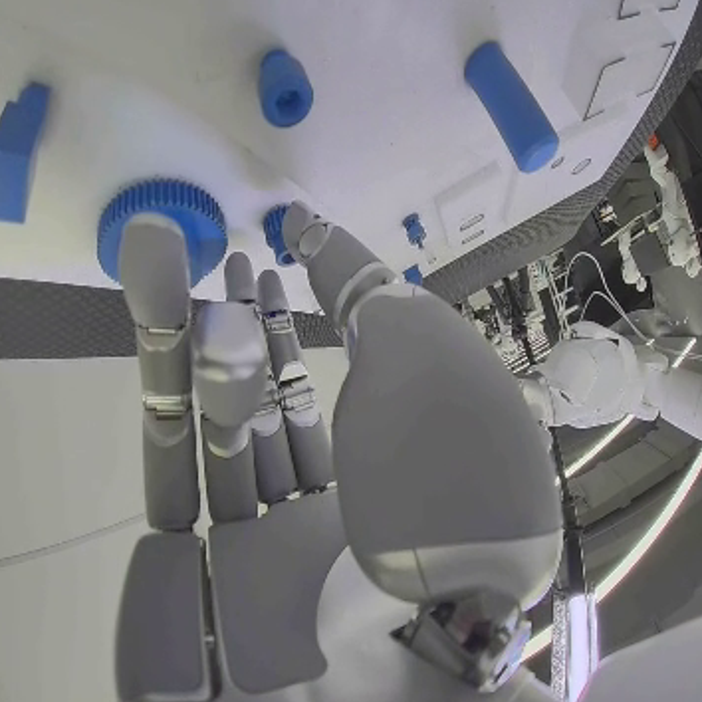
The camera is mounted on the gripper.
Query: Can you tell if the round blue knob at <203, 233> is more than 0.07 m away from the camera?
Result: yes
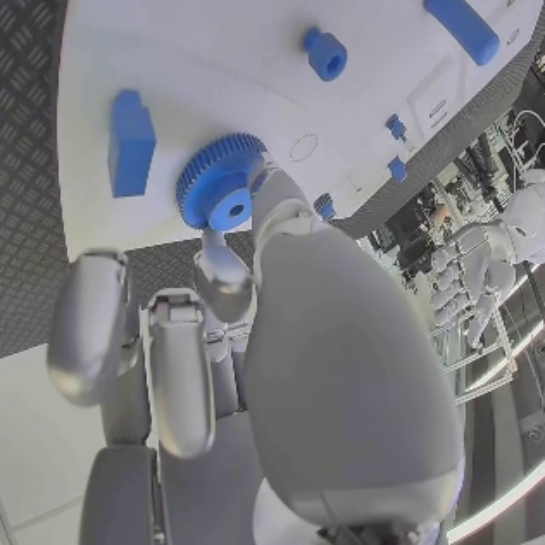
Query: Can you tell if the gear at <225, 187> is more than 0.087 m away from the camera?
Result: yes
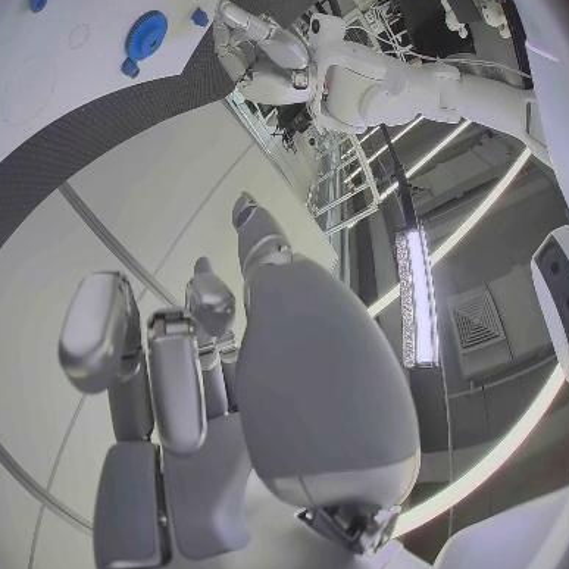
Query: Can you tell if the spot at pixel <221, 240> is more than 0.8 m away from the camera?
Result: yes
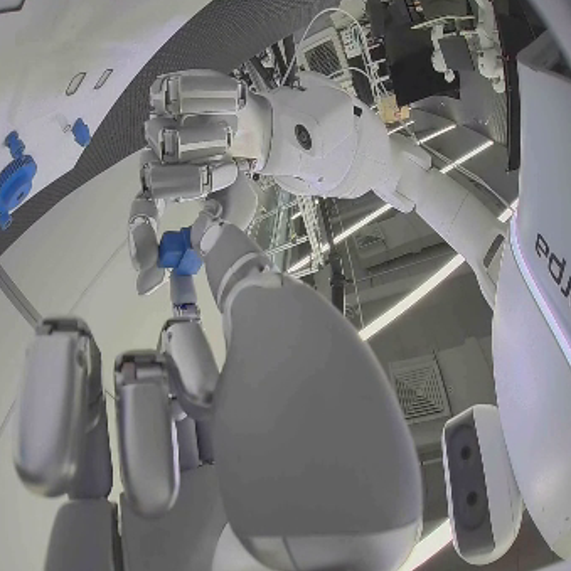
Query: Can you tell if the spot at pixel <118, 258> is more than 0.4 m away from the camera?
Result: yes
